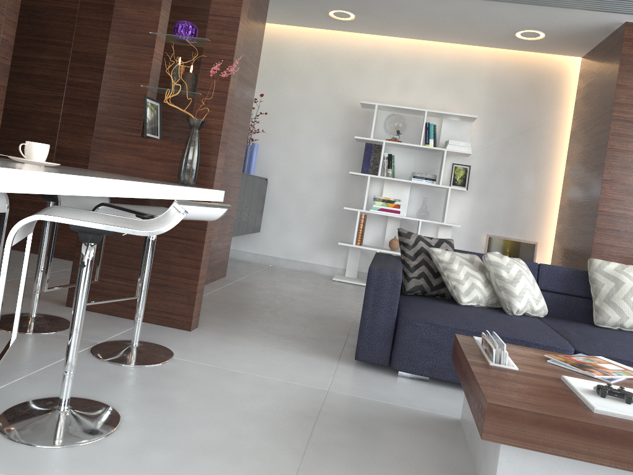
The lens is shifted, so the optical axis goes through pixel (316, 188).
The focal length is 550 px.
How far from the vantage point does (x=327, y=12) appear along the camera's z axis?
5.20 m

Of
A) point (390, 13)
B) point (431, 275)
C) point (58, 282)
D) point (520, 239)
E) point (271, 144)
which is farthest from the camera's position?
point (271, 144)

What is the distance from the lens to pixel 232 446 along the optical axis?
170 centimetres

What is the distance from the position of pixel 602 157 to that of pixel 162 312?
3.56 meters

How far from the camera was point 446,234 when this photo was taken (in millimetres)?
5563

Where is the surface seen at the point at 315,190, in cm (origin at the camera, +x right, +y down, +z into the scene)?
(-1, 2, 581)

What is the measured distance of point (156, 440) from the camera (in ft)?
5.46

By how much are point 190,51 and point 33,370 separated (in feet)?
9.25

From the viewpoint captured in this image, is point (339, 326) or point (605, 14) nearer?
point (339, 326)

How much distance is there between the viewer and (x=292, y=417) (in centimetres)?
199

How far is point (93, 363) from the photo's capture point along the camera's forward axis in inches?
87.1

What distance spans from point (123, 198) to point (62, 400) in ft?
4.74

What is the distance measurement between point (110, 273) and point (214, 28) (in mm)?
1430

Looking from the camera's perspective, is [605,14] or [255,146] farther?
[255,146]

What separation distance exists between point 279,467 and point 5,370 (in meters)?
1.12

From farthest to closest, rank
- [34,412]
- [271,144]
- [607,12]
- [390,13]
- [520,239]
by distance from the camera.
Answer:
[271,144]
[520,239]
[390,13]
[607,12]
[34,412]

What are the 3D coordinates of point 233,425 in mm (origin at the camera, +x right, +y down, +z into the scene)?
(-279, 800, 1848)

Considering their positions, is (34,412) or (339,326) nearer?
(34,412)

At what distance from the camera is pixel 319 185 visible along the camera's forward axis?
580cm

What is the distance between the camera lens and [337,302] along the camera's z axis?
4.33 m

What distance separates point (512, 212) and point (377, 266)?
3203mm

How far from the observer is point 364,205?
17.8 feet

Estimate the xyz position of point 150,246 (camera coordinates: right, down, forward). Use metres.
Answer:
(-0.73, 0.25, 2.40)
